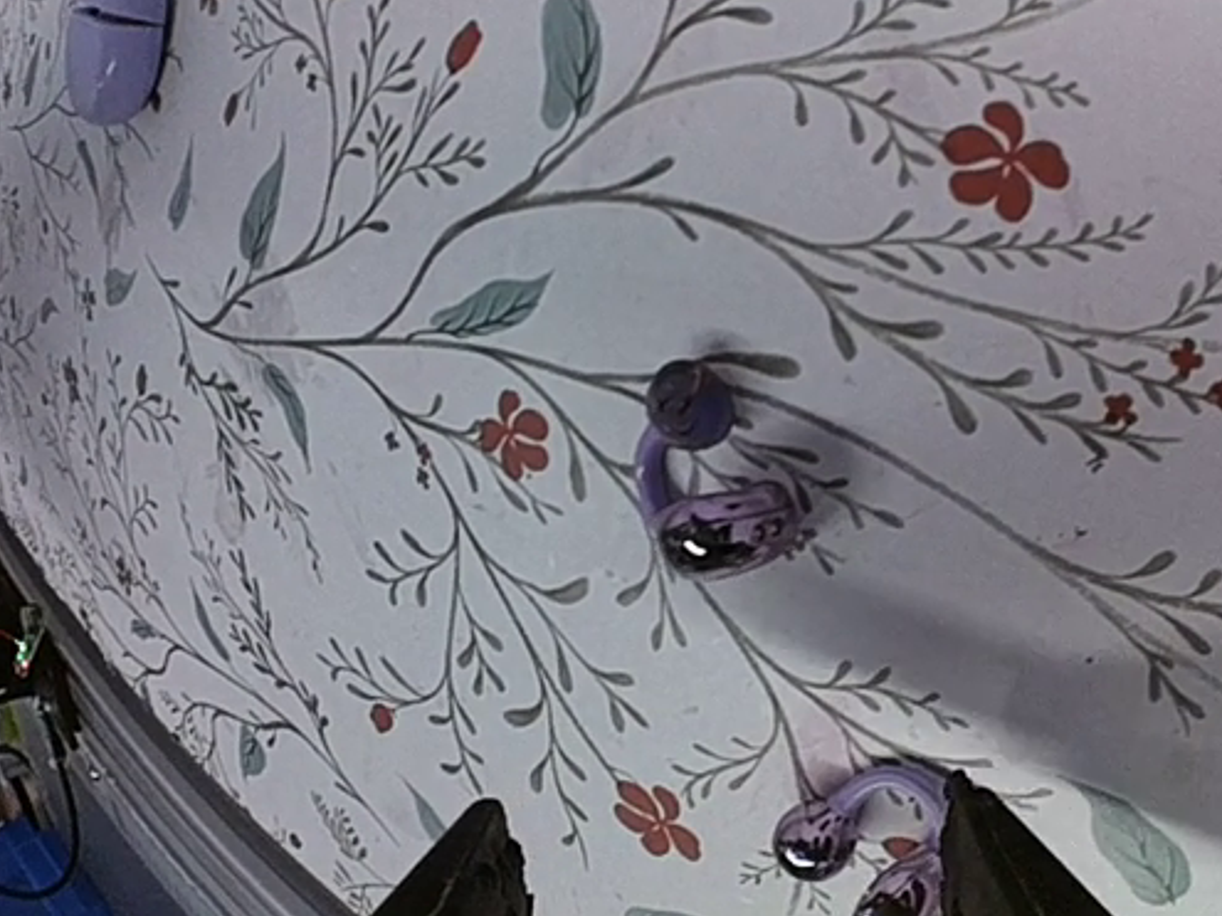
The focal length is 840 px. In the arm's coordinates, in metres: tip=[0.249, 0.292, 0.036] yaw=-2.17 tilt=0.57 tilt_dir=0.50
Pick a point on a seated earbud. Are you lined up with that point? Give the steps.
Seated earbud: at (818, 833)
Where the gripper would land: (828, 725)
Gap right in the image ≈ 0.001 m
Gap up in the image ≈ -0.016 m
Image right, in the arm's axes = (cos(yaw), sin(yaw)) = (cos(-2.17), sin(-2.17)) = (-0.564, -0.826)
Image up, in the arm's axes = (-sin(yaw), cos(yaw)) = (0.826, -0.564)
Move = gap right * image right + gap up * image up = 0.001 * (-0.564, -0.826) + (-0.016) * (0.826, -0.564) = (-0.014, 0.008) m
Goal = tip + move = (0.249, 0.292) + (-0.014, 0.008) = (0.235, 0.300) m
Length of the move = sqrt((-0.014)^2 + 0.008^2) = 0.016 m
Lined up (within 0.02 m)? 0.016 < 0.02, so yes
